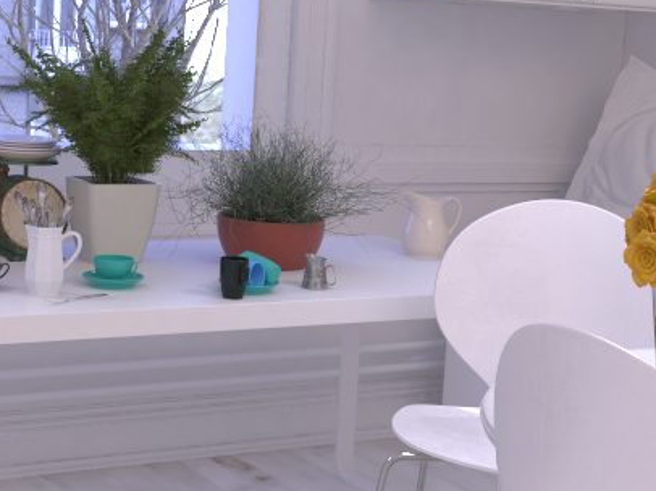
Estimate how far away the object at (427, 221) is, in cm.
339.1
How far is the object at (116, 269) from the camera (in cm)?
279.7
